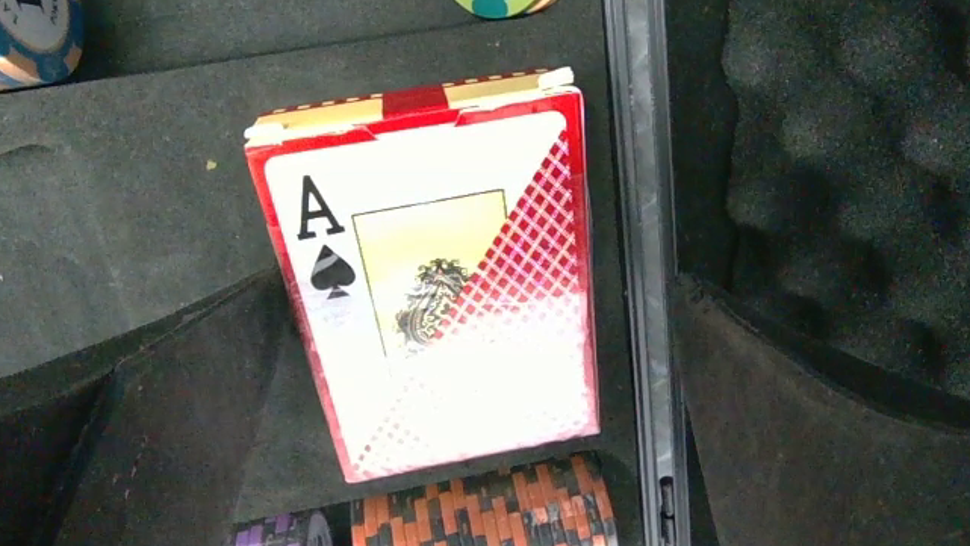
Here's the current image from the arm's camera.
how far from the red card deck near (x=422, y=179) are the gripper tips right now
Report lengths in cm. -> 3.0 centimetres.
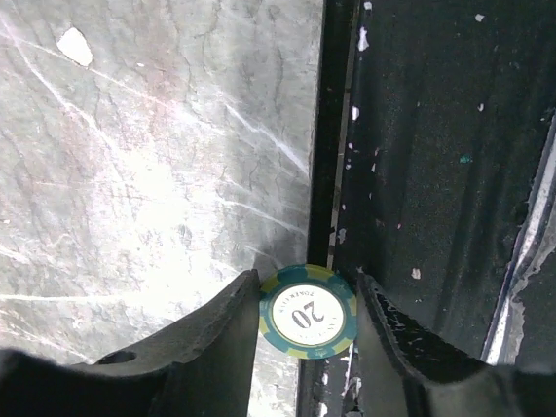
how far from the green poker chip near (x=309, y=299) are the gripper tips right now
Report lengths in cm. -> 0.8 centimetres.
